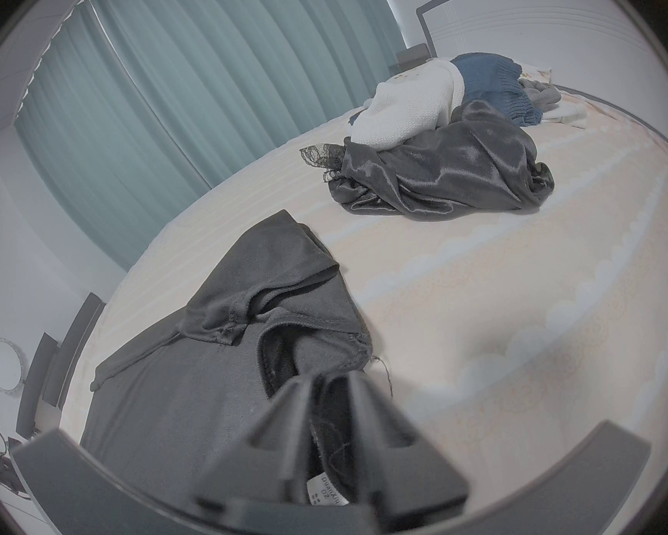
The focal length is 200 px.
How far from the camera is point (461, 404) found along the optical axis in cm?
7.0

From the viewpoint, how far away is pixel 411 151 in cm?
16.3

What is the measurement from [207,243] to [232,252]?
0.248m

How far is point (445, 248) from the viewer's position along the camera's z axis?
13.0 centimetres

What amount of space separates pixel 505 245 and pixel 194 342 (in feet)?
0.887

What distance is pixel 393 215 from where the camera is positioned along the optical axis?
6.93 inches

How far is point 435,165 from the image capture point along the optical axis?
0.460ft

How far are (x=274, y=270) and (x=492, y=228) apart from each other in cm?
16.3

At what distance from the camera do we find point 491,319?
0.089 m

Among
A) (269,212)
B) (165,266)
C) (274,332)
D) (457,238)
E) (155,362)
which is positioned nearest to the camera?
(274,332)

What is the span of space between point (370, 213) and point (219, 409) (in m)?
0.203

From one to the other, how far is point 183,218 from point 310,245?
1.013 m

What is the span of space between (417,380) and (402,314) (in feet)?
0.126

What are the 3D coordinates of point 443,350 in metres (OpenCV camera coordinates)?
(0.056, 0.042, 0.090)

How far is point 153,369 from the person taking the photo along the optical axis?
6.30 inches

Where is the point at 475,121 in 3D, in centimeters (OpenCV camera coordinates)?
(12.1, -12.3, 12.4)

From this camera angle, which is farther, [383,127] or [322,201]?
[322,201]

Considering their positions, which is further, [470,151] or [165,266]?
[165,266]

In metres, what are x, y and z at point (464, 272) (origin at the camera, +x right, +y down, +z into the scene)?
(0.082, 0.003, 0.113)

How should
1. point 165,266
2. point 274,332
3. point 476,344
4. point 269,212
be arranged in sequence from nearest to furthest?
point 476,344 < point 274,332 < point 269,212 < point 165,266

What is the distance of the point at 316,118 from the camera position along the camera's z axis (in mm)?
1151

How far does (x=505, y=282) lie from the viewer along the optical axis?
0.317ft

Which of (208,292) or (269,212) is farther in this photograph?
(269,212)
